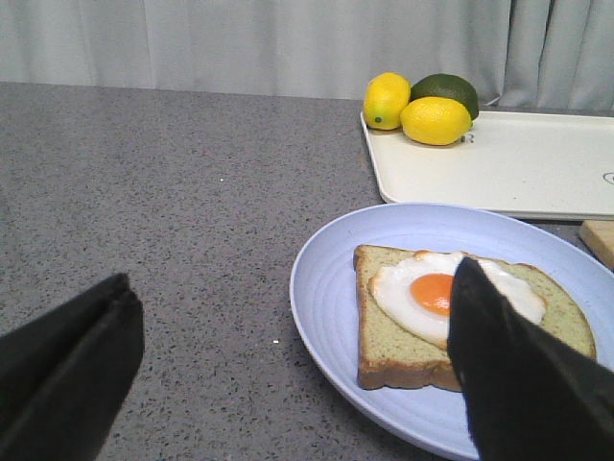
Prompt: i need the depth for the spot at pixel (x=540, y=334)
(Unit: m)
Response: Estimated at 0.08 m.

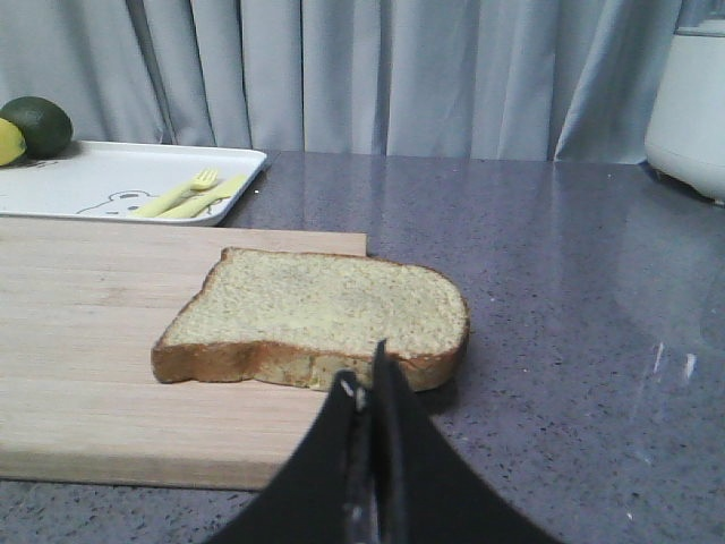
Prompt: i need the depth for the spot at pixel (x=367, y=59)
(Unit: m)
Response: Estimated at 0.72 m.

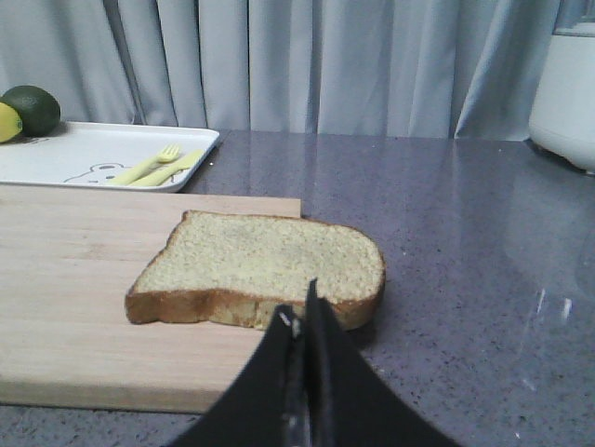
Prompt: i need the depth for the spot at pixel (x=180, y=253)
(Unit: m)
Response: Estimated at 0.29 m.

